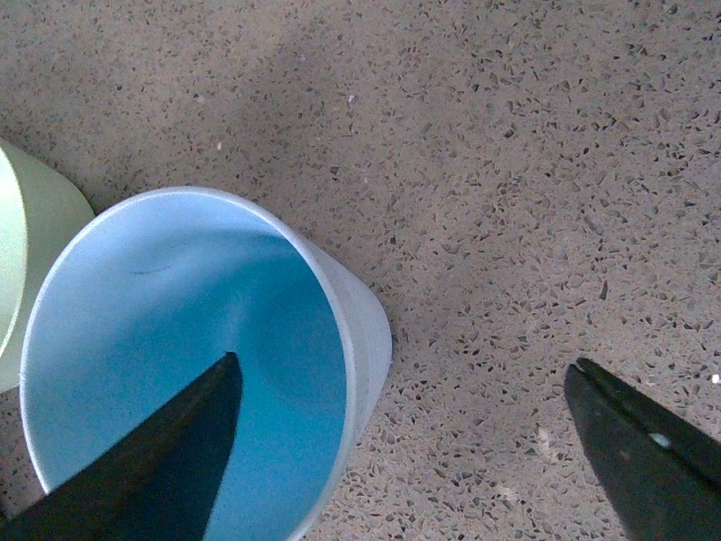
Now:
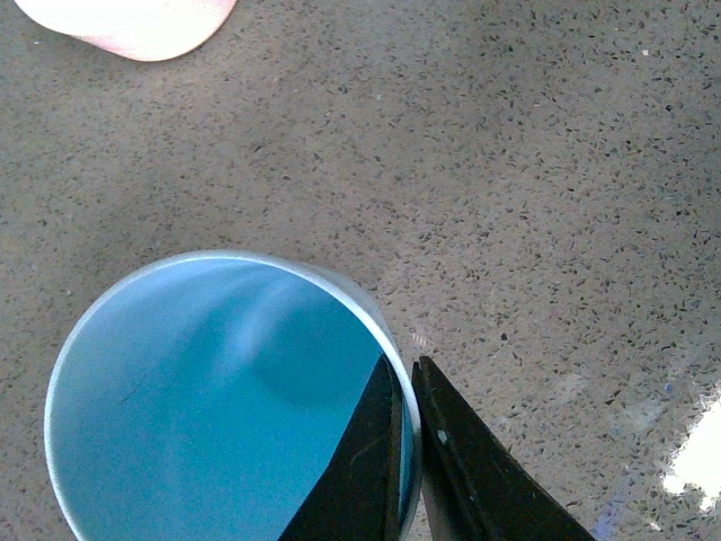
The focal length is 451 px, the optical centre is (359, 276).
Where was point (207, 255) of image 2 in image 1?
moved
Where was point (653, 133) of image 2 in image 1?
out of view
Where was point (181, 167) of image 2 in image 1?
out of view
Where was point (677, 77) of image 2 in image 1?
out of view
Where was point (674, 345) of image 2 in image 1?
out of view
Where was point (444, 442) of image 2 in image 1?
on the gripper
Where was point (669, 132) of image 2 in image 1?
out of view
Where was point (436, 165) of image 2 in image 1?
out of view
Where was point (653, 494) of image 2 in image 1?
out of view
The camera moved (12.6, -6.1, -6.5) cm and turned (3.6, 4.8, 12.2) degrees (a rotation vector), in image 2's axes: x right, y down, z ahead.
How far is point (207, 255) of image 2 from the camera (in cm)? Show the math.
Match in image 1: it moved, so can't triangulate
Depth ≈ 9.1 cm
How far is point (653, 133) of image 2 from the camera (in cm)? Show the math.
Match in image 1: out of view, so can't triangulate
Depth ≈ 18.2 cm
